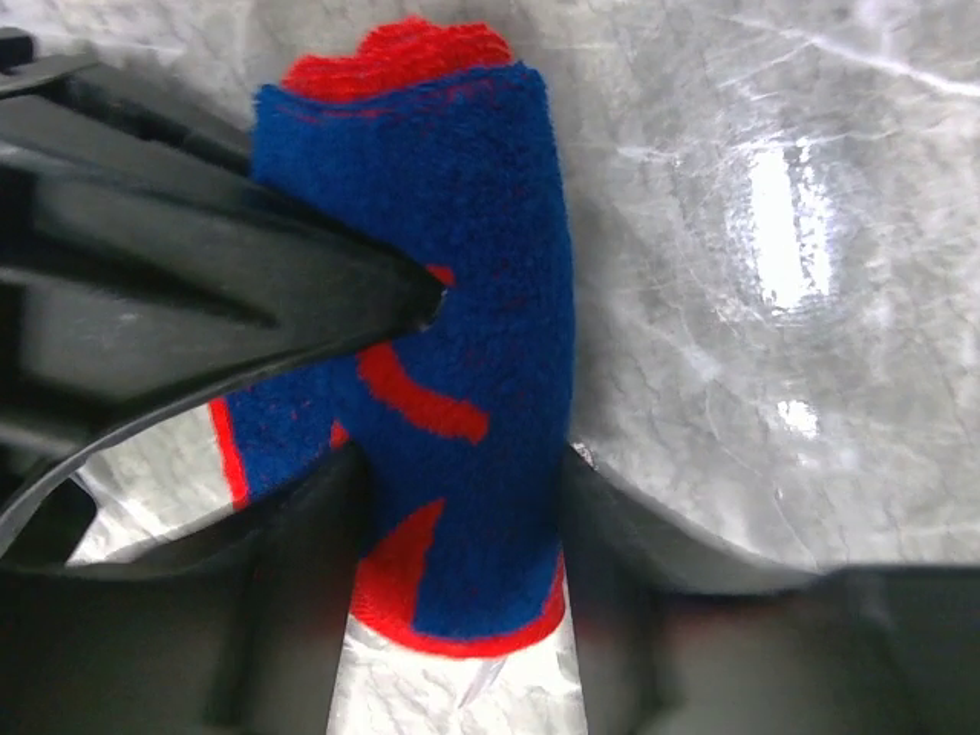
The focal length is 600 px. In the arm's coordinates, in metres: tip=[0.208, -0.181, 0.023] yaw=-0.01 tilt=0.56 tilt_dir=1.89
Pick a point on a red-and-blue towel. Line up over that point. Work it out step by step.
Red-and-blue towel: pixel (417, 138)
Going straight down, the gripper lands at: (464, 442)
Offset right in the picture: about -0.006 m
Offset up in the picture: about 0.070 m
Picture right, in the arm's axes = (cos(yaw), sin(yaw)) = (cos(-0.01), sin(-0.01)) = (1.000, -0.010)
Picture up, in the arm's axes = (-sin(yaw), cos(yaw)) = (0.010, 1.000)
Move = offset right * picture right + offset up * picture up = -0.006 * (1.000, -0.010) + 0.070 * (0.010, 1.000) = (-0.005, 0.070) m
New position = tip + move = (0.208, -0.181) + (-0.005, 0.070) = (0.203, -0.111) m
Length of the move = sqrt((-0.005)^2 + 0.070^2) = 0.070 m
Already lined up (within 0.02 m)? 0.070 >= 0.02, so no
